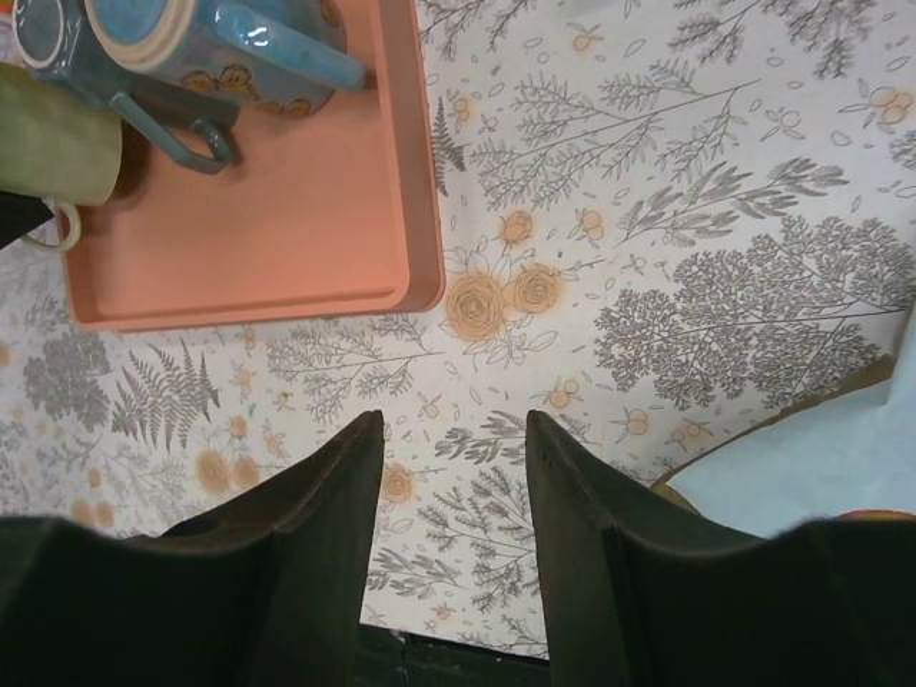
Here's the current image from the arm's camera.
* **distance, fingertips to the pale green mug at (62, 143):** 39cm.
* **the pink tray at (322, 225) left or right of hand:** Left.
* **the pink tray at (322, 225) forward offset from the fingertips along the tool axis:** 23cm.
